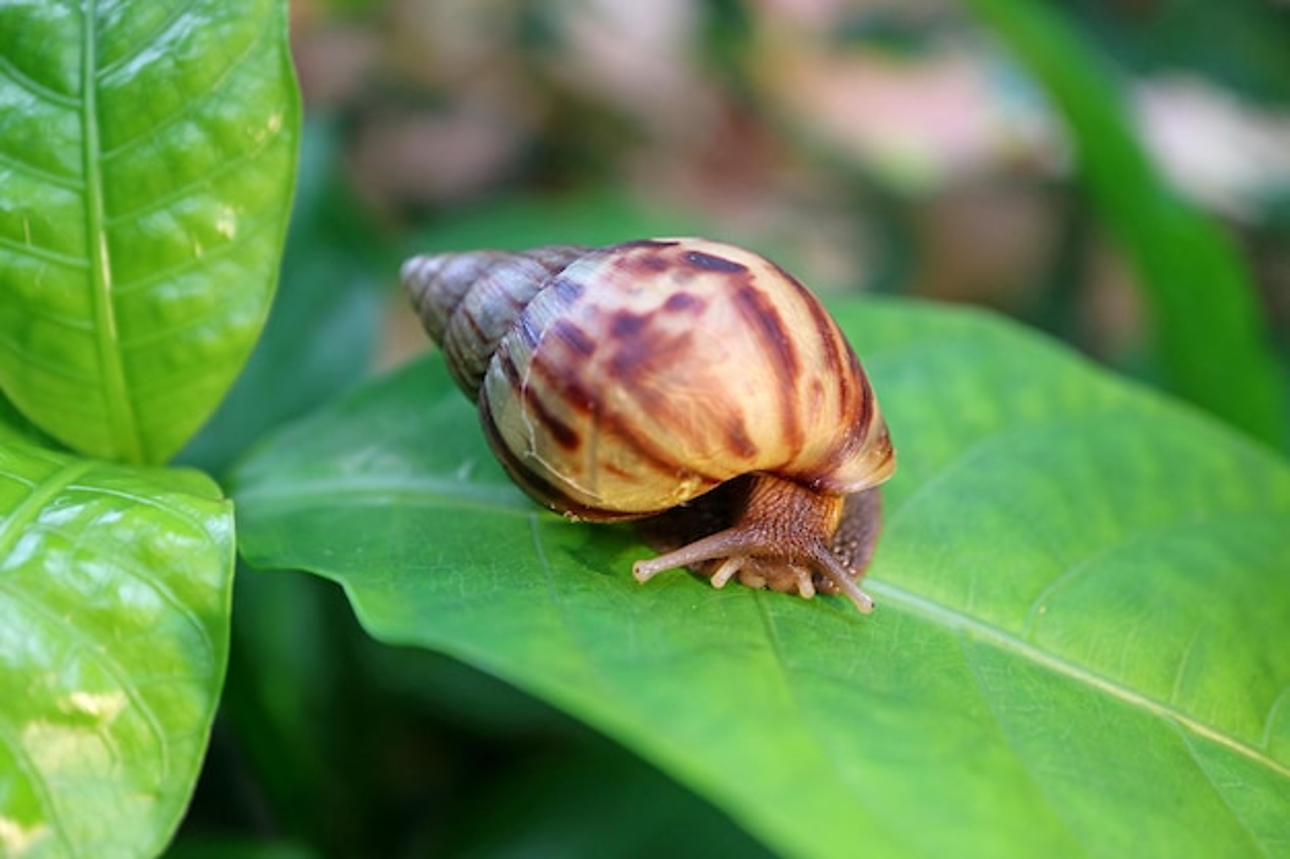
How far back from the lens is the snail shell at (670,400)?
17.7 centimetres.

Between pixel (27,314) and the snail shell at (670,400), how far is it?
6.2 centimetres.

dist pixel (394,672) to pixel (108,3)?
9.9 centimetres.

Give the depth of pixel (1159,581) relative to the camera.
18.7 centimetres.

